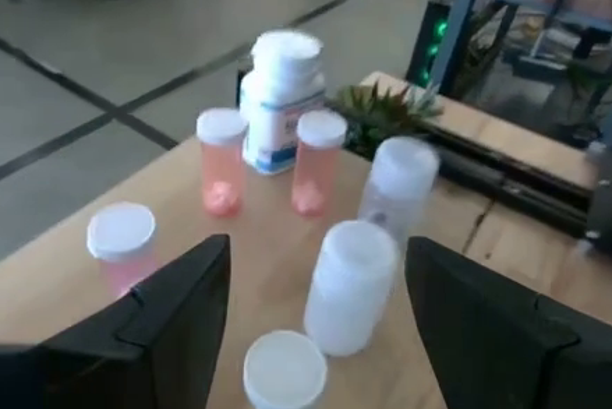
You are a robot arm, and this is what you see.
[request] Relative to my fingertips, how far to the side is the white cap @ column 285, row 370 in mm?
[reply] 11 millimetres left.
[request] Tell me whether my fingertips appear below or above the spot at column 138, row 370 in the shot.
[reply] Above.
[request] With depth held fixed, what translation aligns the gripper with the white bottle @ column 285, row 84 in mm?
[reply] 11 millimetres left, then 17 millimetres up.
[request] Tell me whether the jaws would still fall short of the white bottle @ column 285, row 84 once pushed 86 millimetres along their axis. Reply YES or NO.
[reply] YES.
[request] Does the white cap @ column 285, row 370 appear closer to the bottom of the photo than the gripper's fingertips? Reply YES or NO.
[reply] YES.
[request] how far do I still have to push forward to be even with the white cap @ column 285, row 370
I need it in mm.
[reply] About 18 millimetres.
